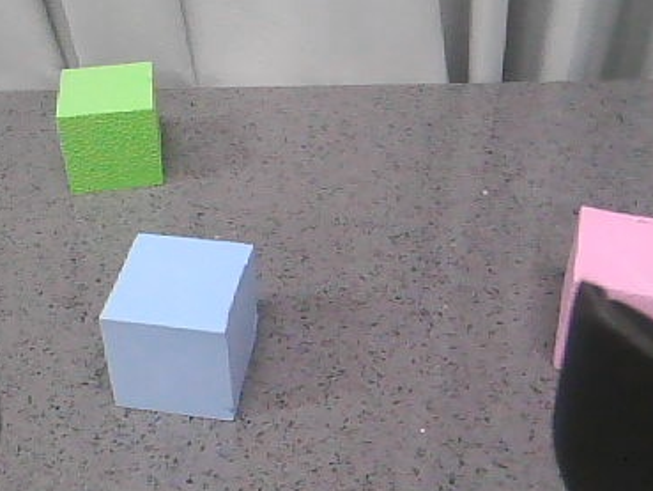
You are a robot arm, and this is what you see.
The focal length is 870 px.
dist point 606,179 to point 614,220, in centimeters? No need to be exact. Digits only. 14
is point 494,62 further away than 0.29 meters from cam Yes.
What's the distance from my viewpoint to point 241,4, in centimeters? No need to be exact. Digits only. 64
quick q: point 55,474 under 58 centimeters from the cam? Yes.
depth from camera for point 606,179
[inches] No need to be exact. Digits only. 23
